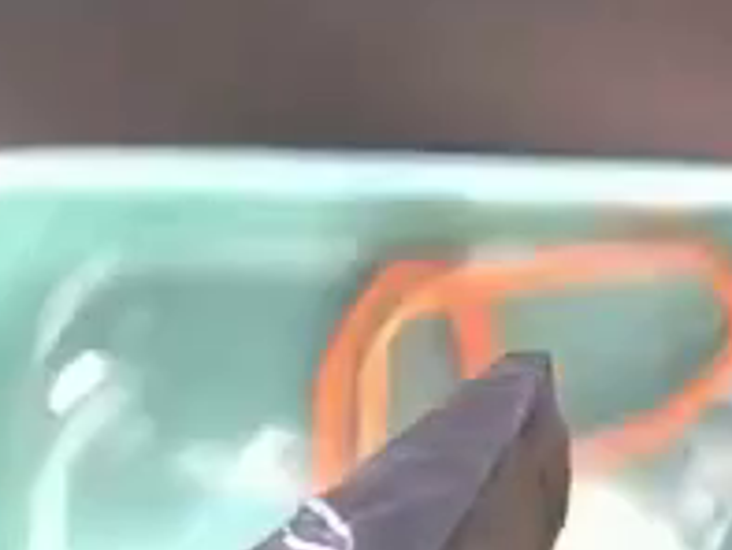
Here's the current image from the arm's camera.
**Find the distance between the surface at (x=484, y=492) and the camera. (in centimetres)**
7.7 cm

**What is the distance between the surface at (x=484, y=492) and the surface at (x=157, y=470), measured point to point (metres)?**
0.136 m

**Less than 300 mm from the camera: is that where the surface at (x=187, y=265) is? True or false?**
true

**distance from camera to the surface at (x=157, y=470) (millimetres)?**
206 mm

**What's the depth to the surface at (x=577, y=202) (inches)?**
8.0 in

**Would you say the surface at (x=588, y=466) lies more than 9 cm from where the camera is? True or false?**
true

